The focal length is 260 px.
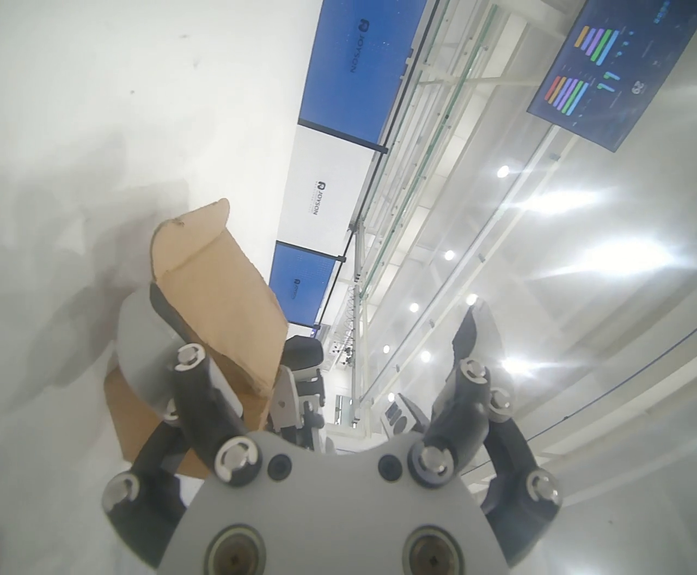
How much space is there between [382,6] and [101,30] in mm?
3051

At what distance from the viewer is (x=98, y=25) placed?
6.7cm

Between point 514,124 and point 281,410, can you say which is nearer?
point 281,410

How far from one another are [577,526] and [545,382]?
93.92 inches

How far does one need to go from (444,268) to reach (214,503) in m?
5.708

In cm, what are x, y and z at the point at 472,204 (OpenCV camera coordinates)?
(247.3, -153.3, 476.1)

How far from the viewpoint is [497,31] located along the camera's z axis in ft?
11.222

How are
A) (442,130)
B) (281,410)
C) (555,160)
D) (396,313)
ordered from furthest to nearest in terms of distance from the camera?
(396,313) → (442,130) → (555,160) → (281,410)

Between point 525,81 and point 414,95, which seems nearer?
point 525,81

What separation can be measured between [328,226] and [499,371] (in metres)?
3.302

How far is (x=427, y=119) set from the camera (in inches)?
189.31

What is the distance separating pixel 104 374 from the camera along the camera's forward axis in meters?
0.121

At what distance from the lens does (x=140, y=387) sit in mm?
80

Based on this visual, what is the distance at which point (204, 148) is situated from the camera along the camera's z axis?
16.1cm

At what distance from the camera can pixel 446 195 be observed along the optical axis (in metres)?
5.353

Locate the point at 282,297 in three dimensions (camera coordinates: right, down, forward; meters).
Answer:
(-0.860, 0.146, 4.003)

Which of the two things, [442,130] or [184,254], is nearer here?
[184,254]

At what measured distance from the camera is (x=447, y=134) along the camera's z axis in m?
4.805

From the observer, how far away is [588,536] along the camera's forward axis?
3.555 metres

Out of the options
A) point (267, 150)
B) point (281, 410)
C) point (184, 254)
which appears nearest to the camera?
point (184, 254)

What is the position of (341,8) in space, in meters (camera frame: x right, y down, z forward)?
(0.025, -2.402, 2.094)

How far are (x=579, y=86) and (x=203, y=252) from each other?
3.245 meters

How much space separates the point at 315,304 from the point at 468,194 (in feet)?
11.632
